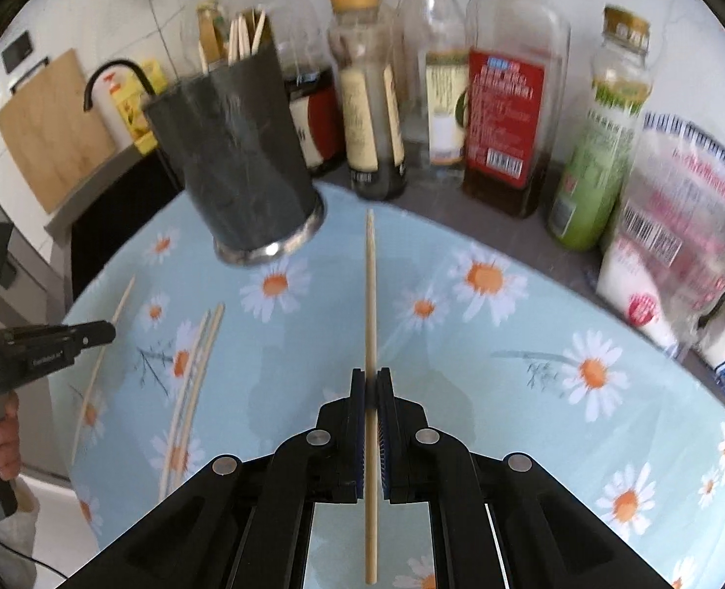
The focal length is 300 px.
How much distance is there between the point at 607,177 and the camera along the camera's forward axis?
0.150m

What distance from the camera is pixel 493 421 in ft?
0.499

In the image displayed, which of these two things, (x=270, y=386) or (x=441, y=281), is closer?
(x=270, y=386)

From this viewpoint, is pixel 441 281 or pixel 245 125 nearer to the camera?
pixel 245 125

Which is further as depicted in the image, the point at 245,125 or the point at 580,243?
the point at 580,243

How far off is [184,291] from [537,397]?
297 millimetres

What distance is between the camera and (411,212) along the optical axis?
0.856ft

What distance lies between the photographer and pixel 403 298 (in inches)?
8.23

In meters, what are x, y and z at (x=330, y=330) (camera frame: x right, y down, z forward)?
(-0.021, 0.024, 0.203)

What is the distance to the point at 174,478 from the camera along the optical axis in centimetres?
15.0

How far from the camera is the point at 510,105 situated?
16.7 centimetres

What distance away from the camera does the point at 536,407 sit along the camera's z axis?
0.152 metres

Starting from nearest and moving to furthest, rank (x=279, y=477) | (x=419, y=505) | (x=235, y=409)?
(x=279, y=477) → (x=419, y=505) → (x=235, y=409)

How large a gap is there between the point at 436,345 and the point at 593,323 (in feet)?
0.403

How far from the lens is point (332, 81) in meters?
0.255

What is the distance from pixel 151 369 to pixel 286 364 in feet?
0.423

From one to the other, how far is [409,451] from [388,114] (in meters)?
0.230

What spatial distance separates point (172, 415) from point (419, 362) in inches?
7.17

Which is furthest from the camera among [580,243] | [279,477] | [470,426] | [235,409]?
[580,243]

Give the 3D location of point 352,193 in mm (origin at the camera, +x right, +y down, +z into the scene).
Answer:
(-10, -100, 289)

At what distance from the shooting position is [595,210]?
0.175m

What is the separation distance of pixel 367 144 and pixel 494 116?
0.344 ft

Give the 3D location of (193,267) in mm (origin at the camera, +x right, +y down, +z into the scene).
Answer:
(-167, -28, 265)
